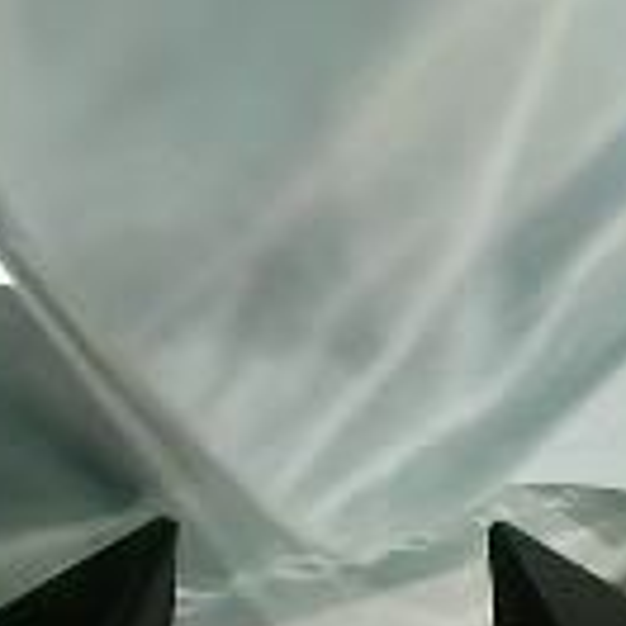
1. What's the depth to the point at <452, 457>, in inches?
Maybe 9.6 in.
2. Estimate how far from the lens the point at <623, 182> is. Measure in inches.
The camera is 8.2 in from the point at <623, 182>.
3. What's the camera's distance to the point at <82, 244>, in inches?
About 5.3 in.
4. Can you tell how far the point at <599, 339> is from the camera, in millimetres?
252 mm, roughly.
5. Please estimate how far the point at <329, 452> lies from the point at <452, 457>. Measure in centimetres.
I'd say 4.6 cm.
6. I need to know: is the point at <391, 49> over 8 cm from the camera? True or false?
True
